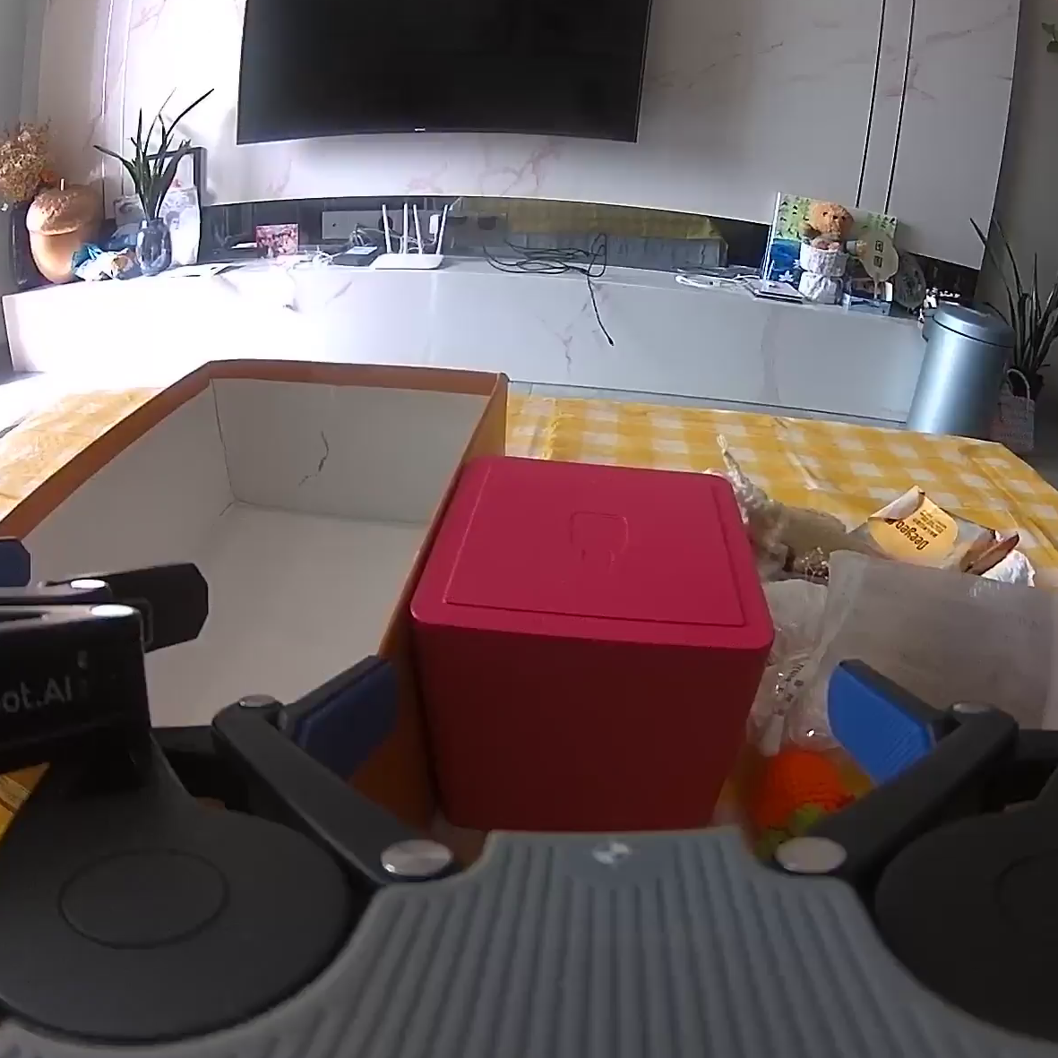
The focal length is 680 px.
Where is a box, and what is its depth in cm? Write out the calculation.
Location: (593, 630)
Endpoints: (416, 642), (769, 647)
Size in the image = √((769 − 416)² + (647 − 642)²) = 353 px
Actual size ≈ 10.9 cm
Depth = focal length × actual size ÷ size in the image = 680 × 10.9 ÷ 353 = 21.0 cm
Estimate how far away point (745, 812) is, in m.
0.269
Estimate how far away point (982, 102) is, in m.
1.588
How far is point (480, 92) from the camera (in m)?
1.532
